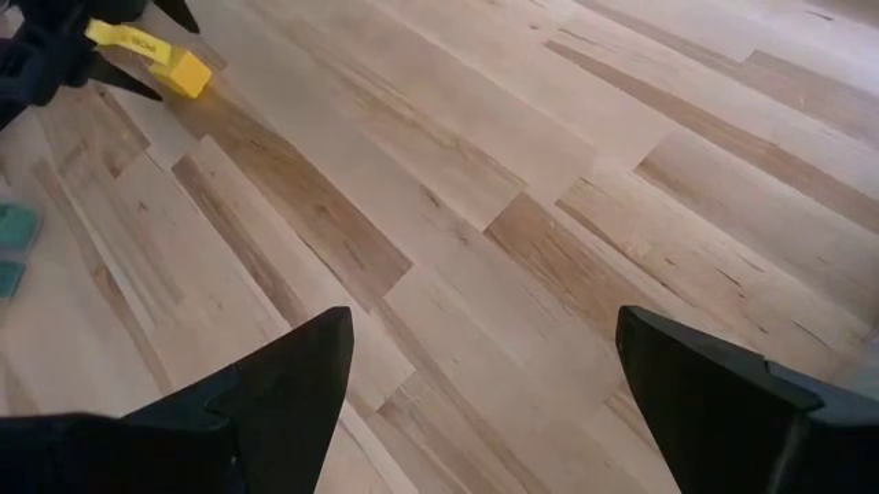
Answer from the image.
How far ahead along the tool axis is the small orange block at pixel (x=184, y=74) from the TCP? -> 320 millimetres along the approach axis.
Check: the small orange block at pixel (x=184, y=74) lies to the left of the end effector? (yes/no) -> yes
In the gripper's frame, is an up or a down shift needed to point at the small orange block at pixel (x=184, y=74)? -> You'd move up.
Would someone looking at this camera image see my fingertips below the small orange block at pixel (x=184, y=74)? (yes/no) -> Yes.
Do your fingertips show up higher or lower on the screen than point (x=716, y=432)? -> The fingertips are higher in the picture.
